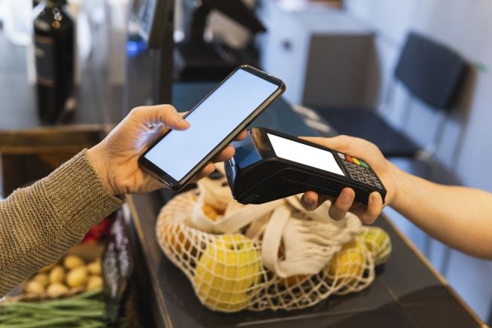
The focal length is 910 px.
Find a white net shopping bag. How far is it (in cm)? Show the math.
Pixel: (261, 251)
Edge pixels: (157, 233), (373, 269)
Apparent size = sqrt((373 - 157)**2 + (269 - 233)**2) = 219 px
True size ~ 30.0 cm
Distance = focal length * true size / apparent size = 910 * 30.0 / 219 = 124.7 cm
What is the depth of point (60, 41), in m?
1.726
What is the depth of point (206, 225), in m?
1.266
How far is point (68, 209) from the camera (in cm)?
118.1
